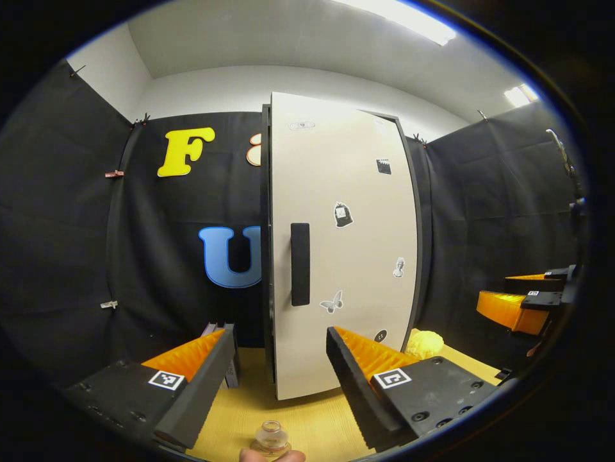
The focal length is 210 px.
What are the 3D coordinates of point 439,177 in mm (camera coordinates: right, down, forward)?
(805, -355, 1005)

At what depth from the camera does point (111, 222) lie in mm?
607

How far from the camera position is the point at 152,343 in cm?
65.3

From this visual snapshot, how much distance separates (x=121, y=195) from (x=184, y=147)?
410 mm

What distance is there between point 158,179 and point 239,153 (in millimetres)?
415

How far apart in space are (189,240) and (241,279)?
0.289 metres

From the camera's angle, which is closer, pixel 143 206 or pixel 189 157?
pixel 143 206

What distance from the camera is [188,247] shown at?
2.467 feet

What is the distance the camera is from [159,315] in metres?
0.686

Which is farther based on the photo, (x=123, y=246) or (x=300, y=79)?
(x=300, y=79)

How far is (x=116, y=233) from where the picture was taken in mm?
622

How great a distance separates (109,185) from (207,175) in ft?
1.694

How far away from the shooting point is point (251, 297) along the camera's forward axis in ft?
2.613

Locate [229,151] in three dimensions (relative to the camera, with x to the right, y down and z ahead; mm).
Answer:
(-356, -433, 850)

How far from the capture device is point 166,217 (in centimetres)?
73.5

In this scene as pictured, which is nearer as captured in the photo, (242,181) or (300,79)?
(242,181)

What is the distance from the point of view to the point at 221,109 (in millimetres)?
869
